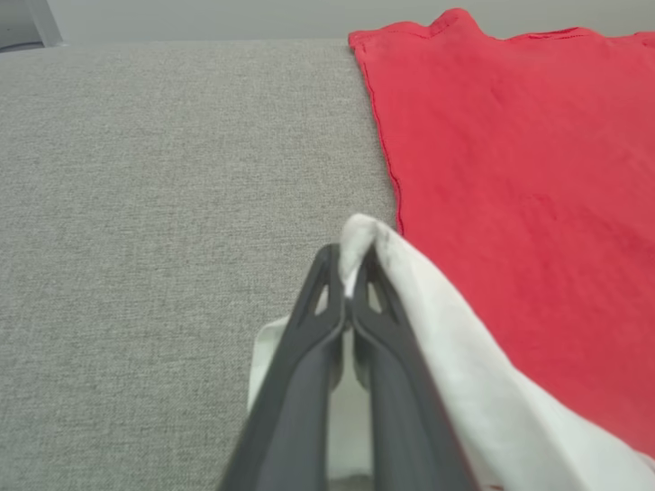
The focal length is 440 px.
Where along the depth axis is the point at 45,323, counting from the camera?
0.183 m
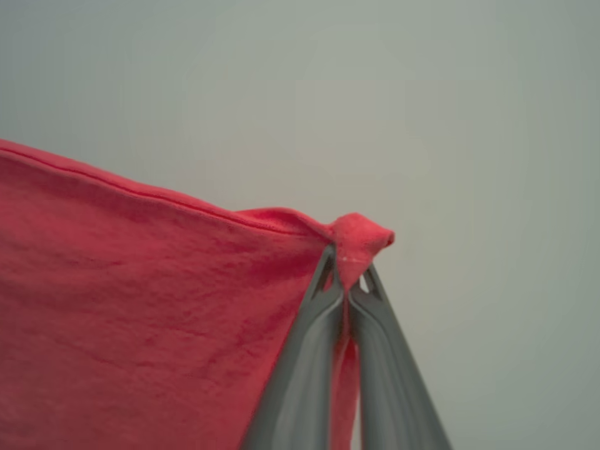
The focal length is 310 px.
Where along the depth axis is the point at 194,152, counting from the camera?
0.433 m
